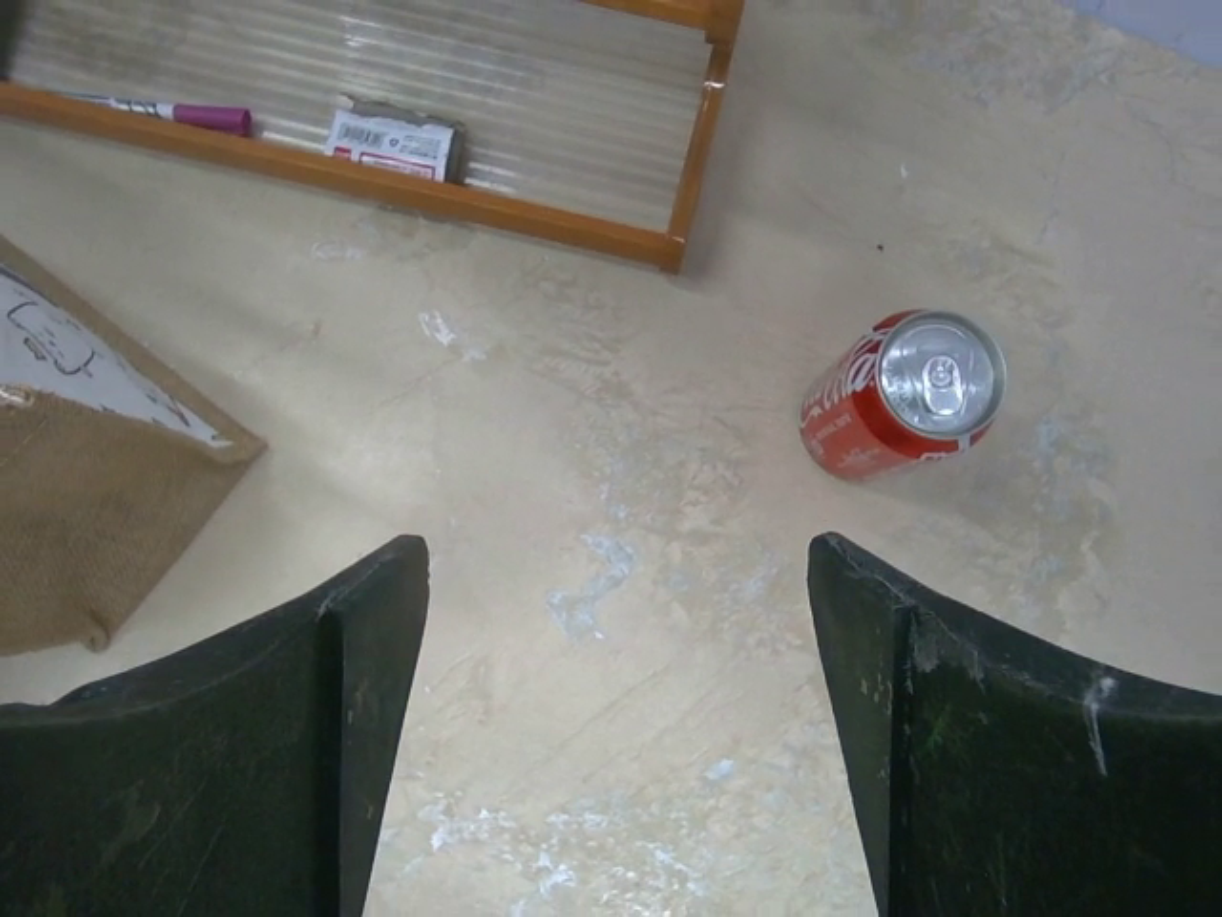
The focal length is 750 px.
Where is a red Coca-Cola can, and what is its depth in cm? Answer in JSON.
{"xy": [913, 392], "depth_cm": 30.3}
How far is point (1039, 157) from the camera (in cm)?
43.9
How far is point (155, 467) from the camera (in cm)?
34.3
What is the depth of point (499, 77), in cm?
44.1
